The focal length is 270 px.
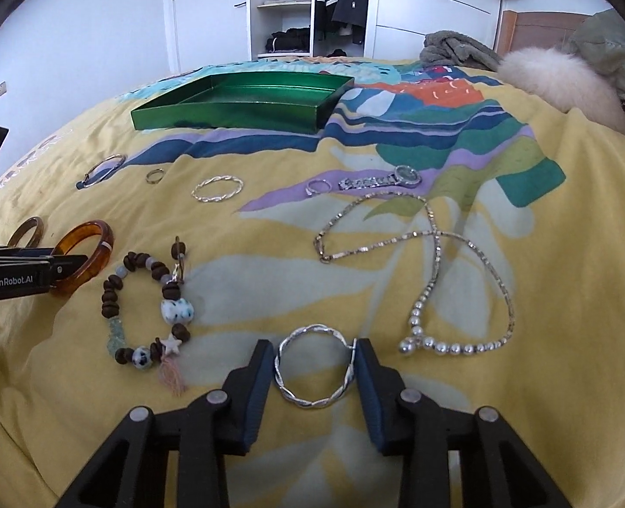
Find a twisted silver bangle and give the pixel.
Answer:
(316, 365)

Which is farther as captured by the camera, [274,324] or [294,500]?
[274,324]

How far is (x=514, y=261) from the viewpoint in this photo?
11.8 cm

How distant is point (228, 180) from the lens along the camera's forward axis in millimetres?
204

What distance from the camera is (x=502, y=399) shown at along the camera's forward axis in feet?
0.257

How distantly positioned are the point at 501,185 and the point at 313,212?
133 millimetres

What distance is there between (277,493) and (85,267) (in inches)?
7.13

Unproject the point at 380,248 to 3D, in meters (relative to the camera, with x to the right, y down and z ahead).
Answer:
(0.037, -0.003, 0.143)

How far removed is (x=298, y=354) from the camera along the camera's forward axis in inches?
4.19

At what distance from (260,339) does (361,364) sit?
43 millimetres

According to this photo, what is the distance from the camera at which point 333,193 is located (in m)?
0.176

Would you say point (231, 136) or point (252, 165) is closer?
point (252, 165)

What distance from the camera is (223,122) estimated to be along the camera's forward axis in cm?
28.3

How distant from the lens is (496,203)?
14.2 cm

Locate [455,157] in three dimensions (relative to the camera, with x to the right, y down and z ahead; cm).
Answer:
(12.2, -8.6, 19.7)

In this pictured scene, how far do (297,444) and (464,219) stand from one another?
0.514 ft

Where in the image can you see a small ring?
(318, 186)

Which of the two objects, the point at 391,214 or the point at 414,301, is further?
the point at 391,214

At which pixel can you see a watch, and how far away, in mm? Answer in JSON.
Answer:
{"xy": [383, 180], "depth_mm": 204}

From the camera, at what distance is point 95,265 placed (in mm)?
141
